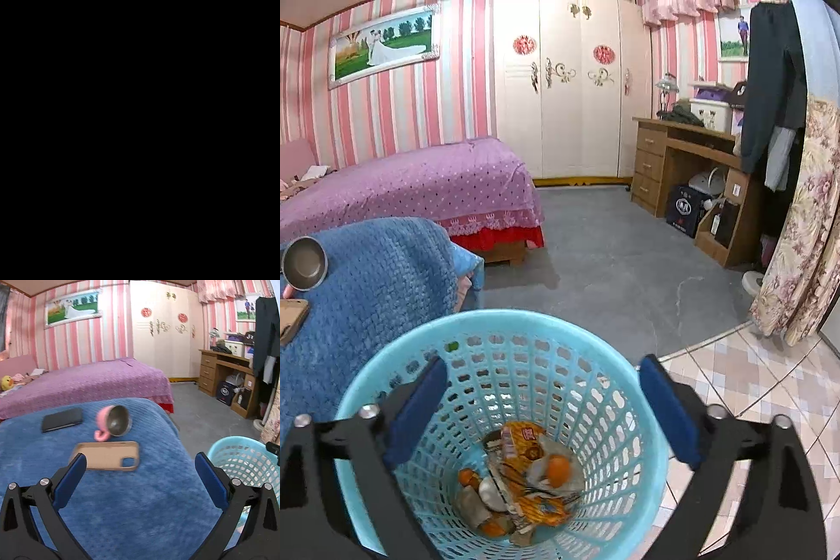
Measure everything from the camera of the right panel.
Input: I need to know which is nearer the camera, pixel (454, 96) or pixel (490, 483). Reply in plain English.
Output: Of pixel (454, 96) and pixel (490, 483), the shallower in depth is pixel (490, 483).
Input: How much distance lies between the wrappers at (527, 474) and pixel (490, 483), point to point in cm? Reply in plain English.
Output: The Euclidean distance from the wrappers at (527, 474) to pixel (490, 483) measures 8 cm.
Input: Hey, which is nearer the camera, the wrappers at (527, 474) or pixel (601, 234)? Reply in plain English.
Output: Between the wrappers at (527, 474) and pixel (601, 234), the one that comes first in depth is the wrappers at (527, 474).
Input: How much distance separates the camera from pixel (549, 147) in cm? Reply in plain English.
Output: Relative to the camera, pixel (549, 147) sits at a depth of 226 cm.
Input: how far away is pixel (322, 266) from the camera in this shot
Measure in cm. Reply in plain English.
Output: The z-distance from the camera to pixel (322, 266) is 28 cm.
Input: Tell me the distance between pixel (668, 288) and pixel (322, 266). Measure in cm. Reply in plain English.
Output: Pixel (668, 288) and pixel (322, 266) sit about 124 cm from each other.
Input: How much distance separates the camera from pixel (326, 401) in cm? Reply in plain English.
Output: As far as I can tell, pixel (326, 401) is 14 cm from the camera.
